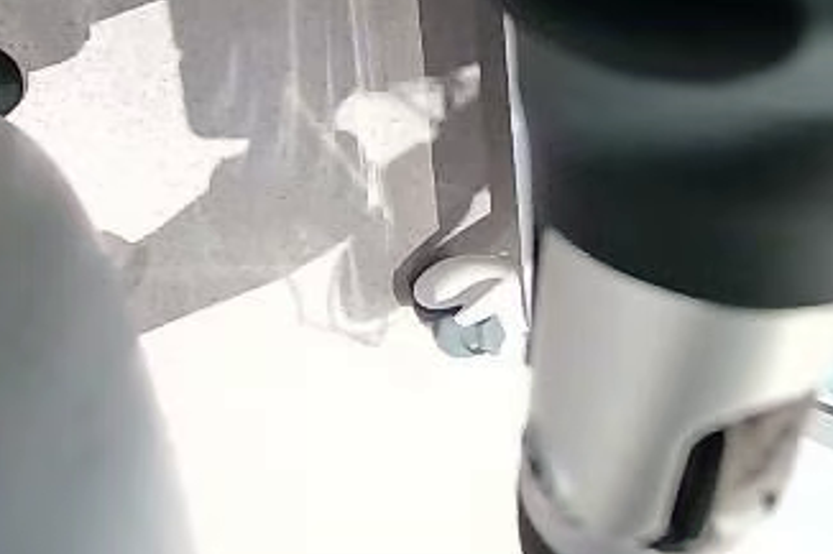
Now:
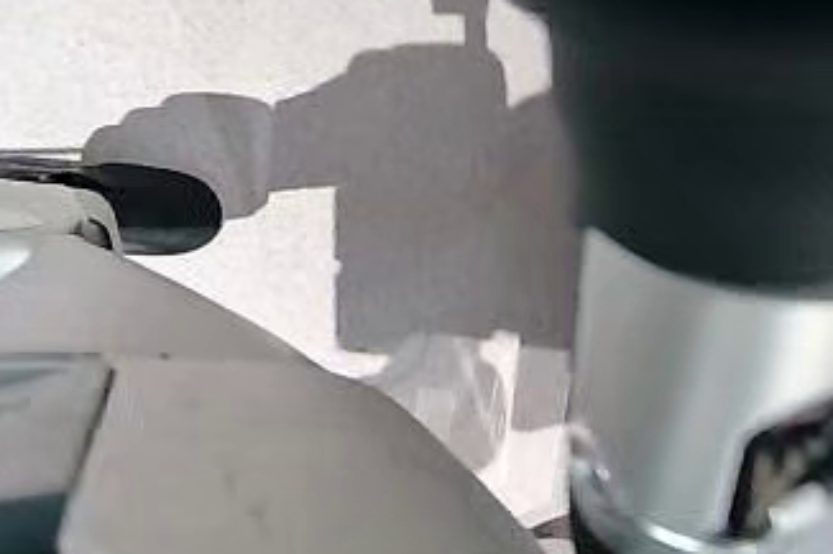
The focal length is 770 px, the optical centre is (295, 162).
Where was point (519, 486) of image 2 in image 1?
[398, 230]
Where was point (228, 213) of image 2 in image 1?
[30, 69]
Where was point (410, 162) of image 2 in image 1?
out of view
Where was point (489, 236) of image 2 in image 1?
[302, 13]
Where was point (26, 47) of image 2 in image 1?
out of view
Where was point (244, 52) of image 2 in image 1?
out of view
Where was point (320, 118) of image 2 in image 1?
out of view
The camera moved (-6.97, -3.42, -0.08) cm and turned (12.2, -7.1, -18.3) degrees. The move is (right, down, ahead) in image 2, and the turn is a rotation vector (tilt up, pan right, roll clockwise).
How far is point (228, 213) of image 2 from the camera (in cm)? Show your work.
Match in image 1: (30, 69)
Lens distortion: small
Corrected for the turn = (30, 69) rotated by (-12.2, 7.1, 18.3) degrees = (149, 171)
Shift in x = 149 − 228 = -79 px
Pixels from centre = 149 − 295 = -146 px
Depth = (focal length × move right − pixels from centre × move ahead) ÷ shift = (770 × (-6.97) − (-146) × (-0.08)) ÷ (-79) = (-5366.9 − 11.68) ÷ (-79) = -5378.58 ÷ (-79) = 68.1 cm
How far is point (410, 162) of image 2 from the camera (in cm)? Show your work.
Match in image 1: out of view, so can't triangulate
Depth ≈ 72.8 cm
